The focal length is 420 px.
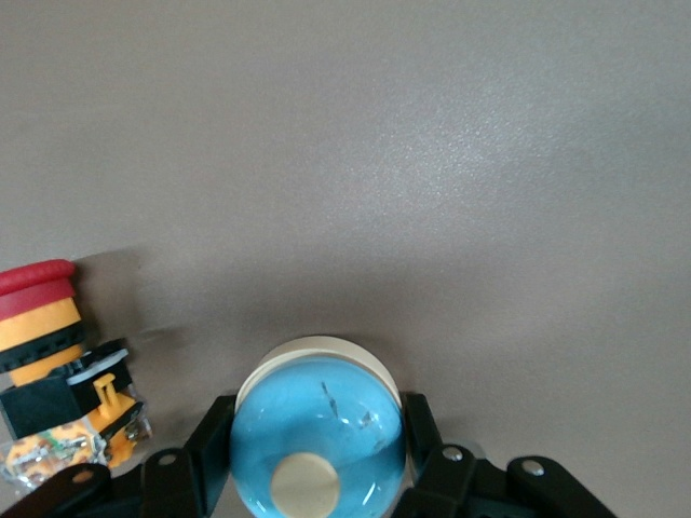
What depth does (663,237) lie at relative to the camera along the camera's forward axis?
146mm

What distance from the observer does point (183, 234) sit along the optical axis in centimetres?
15.7

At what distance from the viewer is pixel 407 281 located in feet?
0.50

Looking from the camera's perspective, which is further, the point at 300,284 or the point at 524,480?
the point at 300,284

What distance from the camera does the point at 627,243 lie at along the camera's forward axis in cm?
14.7

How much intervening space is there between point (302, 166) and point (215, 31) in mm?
59

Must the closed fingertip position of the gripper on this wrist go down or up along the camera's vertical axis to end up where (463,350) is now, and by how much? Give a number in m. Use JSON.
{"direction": "up", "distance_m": 0.027}

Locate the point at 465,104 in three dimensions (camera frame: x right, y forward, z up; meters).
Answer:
(0.042, 0.147, 0.056)

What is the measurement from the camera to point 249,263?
0.16m

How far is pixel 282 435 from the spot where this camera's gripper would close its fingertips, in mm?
42

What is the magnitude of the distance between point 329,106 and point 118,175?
0.08m

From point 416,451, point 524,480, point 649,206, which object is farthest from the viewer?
point 649,206

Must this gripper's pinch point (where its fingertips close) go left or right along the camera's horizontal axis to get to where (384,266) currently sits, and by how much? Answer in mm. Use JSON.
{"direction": "right", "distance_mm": 24}

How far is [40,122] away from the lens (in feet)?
0.52

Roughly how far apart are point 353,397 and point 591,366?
0.295 ft

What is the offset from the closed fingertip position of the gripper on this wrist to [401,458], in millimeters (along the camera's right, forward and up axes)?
(28, -32, -3)

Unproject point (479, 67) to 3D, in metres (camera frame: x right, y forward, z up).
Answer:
(0.047, 0.146, 0.068)

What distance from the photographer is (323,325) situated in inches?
6.15

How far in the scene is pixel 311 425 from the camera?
123 mm

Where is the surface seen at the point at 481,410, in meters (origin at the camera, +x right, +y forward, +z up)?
(0.050, 0.155, -0.056)

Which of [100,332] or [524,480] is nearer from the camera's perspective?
[524,480]

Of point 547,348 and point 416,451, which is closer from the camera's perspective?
point 416,451

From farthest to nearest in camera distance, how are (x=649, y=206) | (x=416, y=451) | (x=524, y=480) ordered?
(x=649, y=206), (x=416, y=451), (x=524, y=480)

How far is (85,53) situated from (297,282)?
11.7cm

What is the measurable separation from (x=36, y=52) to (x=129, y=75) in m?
0.04

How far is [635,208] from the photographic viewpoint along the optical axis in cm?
14.6
